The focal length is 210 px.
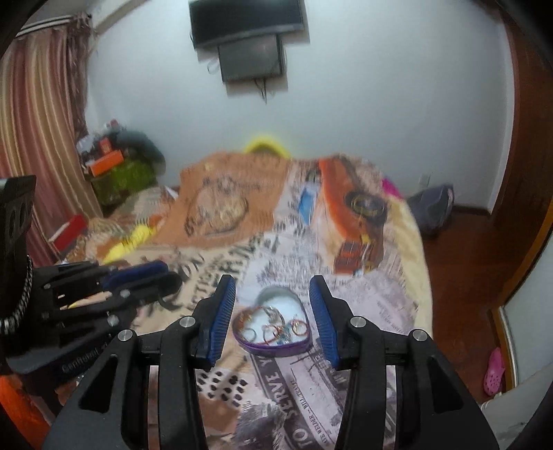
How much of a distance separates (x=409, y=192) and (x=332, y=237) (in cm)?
124.9

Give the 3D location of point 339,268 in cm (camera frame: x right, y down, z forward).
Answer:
(11.9, 6.7, 34.1)

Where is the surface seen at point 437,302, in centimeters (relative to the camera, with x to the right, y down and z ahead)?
(88.1, 38.6, 81.3)

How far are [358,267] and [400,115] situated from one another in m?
1.259

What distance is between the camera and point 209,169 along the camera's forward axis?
0.696m

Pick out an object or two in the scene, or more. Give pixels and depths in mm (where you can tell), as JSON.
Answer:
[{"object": "purple heart-shaped tin", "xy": [273, 346], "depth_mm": 220}, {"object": "printed bedspread", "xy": [346, 284], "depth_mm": 311}, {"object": "screen", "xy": [250, 42]}, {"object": "wooden floor", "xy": [460, 263]}, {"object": "striped curtain", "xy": [38, 132]}]

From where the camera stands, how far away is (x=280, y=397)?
0.603ft

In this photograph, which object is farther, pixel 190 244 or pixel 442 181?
pixel 442 181

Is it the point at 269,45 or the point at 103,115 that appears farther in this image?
the point at 103,115

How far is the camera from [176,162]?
1585mm

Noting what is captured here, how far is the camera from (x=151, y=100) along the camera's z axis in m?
1.271

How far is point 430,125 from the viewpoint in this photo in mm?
1005

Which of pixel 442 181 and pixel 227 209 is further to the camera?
pixel 442 181

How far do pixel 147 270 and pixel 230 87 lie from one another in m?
1.416

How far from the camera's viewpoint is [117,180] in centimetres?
125.3

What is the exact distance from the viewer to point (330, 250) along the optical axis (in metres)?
0.483

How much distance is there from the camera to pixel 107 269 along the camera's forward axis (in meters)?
0.119

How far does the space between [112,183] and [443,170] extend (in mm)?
2473
